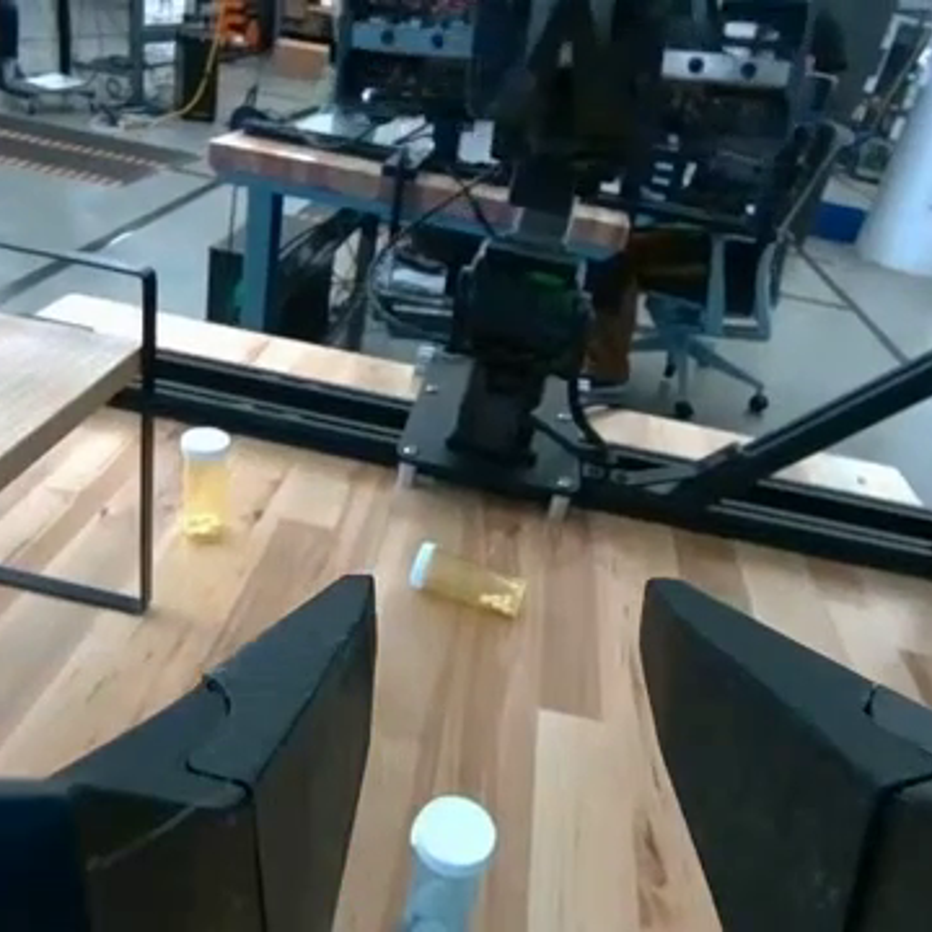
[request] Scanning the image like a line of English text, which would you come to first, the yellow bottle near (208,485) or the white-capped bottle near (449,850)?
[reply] the yellow bottle
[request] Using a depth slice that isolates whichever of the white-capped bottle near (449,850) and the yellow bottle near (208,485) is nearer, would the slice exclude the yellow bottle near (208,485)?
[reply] yes
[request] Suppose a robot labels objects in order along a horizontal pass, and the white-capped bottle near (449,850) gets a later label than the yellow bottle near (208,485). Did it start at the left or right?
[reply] left
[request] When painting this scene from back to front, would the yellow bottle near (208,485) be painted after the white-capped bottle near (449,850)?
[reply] no
